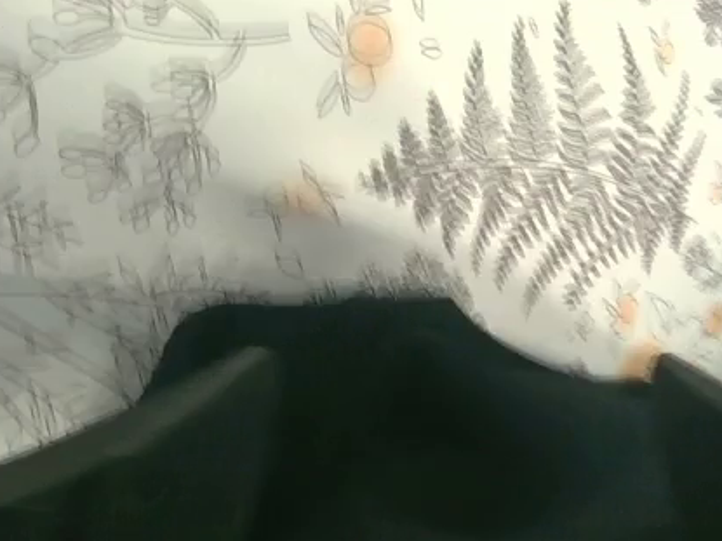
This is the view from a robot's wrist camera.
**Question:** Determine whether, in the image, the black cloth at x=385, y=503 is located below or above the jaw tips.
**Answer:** below

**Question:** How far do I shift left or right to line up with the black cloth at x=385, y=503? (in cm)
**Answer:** left by 2.3

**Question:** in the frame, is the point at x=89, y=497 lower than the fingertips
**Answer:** yes

